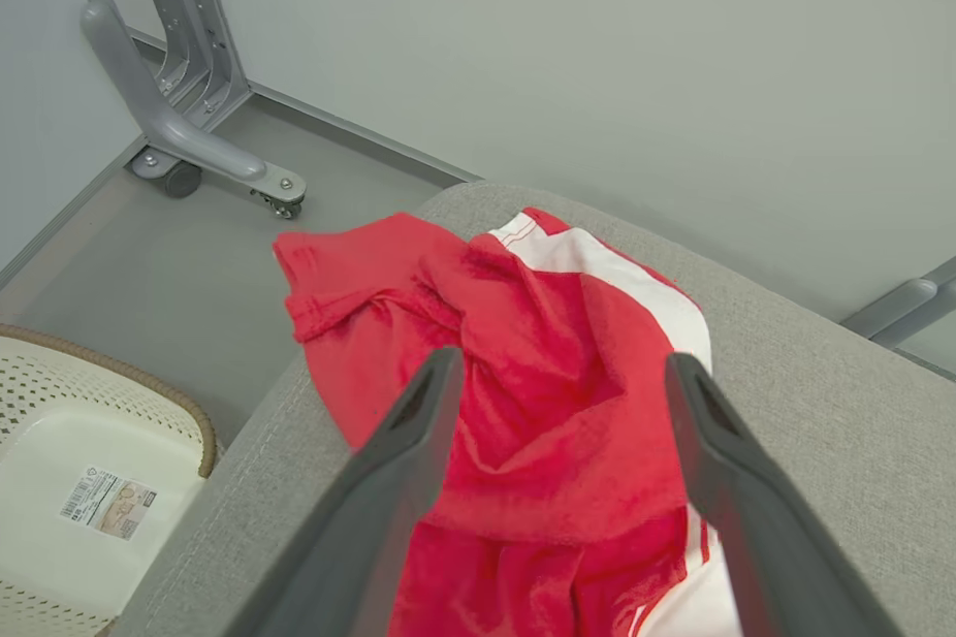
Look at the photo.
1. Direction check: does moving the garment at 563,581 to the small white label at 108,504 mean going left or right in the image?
left
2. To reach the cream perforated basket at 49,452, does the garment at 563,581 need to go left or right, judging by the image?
left
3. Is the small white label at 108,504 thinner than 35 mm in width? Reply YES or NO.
NO
